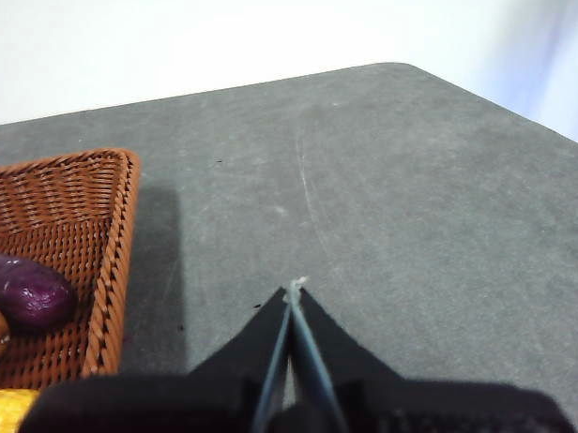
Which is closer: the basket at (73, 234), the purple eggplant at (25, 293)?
The purple eggplant.
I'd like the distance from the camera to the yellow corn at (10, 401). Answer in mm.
202mm.
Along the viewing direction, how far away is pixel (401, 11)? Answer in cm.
72.6cm.
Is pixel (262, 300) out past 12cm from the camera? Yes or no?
Yes.
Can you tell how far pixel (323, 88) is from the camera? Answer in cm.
67.9cm.
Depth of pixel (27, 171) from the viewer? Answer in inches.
14.4in.
